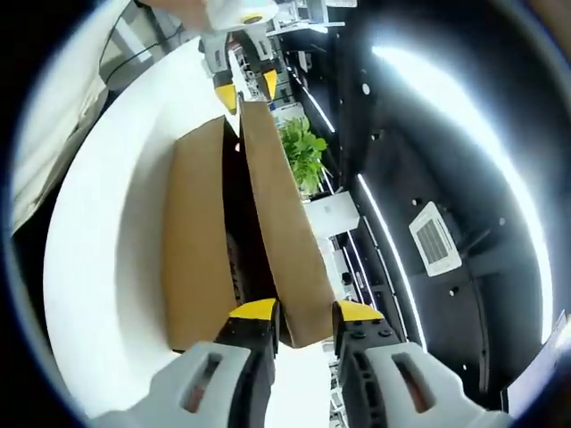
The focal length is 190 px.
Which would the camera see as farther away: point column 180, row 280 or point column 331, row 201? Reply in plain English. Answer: Point column 331, row 201 is the farther one.
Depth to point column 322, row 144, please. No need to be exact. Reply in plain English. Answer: It's roughly 0.79 m from the lens.
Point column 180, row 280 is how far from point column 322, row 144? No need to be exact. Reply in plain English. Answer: I get 0.79 m.
